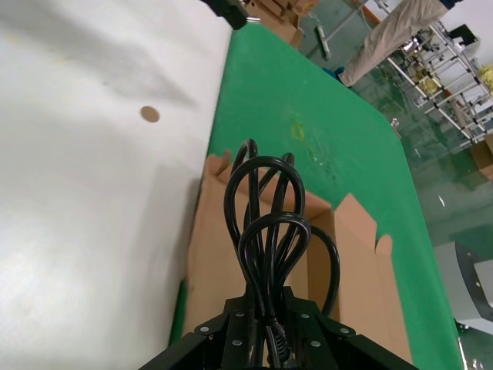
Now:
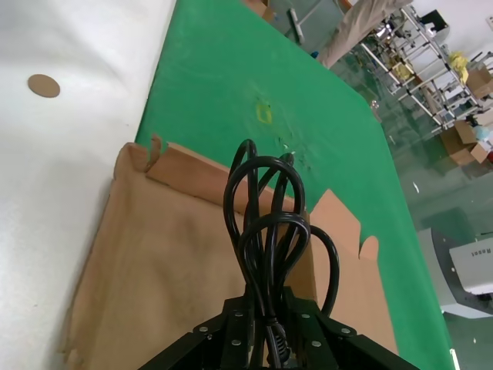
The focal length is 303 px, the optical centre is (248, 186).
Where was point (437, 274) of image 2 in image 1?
[461, 287]
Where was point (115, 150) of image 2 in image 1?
[195, 159]
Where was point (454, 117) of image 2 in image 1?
[484, 131]
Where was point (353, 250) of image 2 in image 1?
[369, 246]
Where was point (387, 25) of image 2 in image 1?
[414, 39]
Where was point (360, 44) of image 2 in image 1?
[387, 59]
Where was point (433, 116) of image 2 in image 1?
[461, 129]
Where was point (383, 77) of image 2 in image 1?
[409, 90]
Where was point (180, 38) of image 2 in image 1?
[234, 72]
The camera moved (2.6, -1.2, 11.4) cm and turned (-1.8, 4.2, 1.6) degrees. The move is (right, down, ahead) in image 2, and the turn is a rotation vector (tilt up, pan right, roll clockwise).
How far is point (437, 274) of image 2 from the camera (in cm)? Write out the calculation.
In image 1: (461, 287)
Lens distortion: small
With the camera's turn undone = (461, 287) rotated by (1.8, -4.2, -1.6) degrees = (430, 267)
Disparity in x = 430 - 437 = -7 px, too small to triangulate
Estimated depth ≈ 186.6 cm
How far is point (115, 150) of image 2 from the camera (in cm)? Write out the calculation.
In image 1: (195, 159)
Lens distortion: small
With the camera's turn undone = (195, 159) rotated by (1.8, -4.2, -1.6) degrees = (171, 151)
Disparity in x = 171 - 115 = 56 px
Pixels from centre = 171 - 248 = -77 px
Depth = (focal length × move right - pixels from centre × move ahead) / disparity = (303 × 2.6 - (-77) × 11.4) / 56 = (787.8 - (-877.8)) / 56 = 1665.6 / 56 = 29.7 cm
